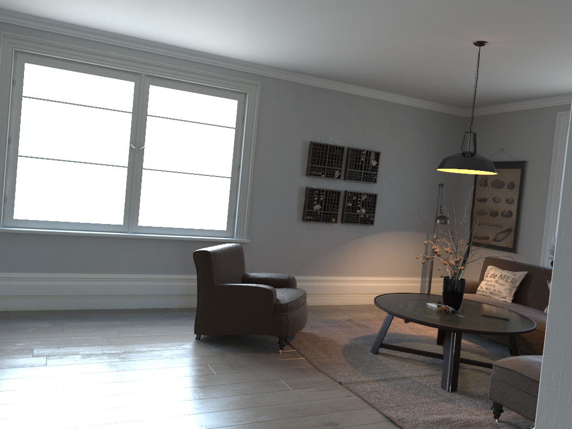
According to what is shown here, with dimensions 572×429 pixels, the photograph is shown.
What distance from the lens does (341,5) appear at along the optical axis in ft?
11.8

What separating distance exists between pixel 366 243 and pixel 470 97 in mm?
2230

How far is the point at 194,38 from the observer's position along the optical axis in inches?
187

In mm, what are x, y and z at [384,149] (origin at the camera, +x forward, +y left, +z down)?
(6431, -1273, -803)

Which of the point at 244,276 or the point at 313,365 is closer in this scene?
the point at 313,365

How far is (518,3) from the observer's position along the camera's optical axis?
10.8ft

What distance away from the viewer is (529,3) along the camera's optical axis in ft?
10.7

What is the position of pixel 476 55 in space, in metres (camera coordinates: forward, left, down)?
(4.45, -1.71, -1.40)

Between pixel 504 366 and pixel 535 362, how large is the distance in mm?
188

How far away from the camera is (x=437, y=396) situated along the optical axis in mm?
3507

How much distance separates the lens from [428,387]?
3657 millimetres

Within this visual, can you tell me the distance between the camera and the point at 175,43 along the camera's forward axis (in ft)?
16.3

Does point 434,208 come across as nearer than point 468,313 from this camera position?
No

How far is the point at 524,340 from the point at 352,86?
3.42 m

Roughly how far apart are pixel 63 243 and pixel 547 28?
15.1 ft

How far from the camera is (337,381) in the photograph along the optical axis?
3.63m

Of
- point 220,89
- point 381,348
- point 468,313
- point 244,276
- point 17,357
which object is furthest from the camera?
point 220,89

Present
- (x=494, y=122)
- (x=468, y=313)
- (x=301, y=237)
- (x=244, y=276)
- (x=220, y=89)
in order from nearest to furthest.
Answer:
(x=468, y=313) → (x=244, y=276) → (x=220, y=89) → (x=301, y=237) → (x=494, y=122)

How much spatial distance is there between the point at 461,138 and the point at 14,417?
20.4ft

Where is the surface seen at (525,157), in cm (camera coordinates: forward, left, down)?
(608, -294, -66)

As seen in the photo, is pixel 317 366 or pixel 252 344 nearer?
pixel 317 366

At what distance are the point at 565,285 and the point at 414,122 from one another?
5.65 meters

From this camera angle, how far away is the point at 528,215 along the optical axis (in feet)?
19.6
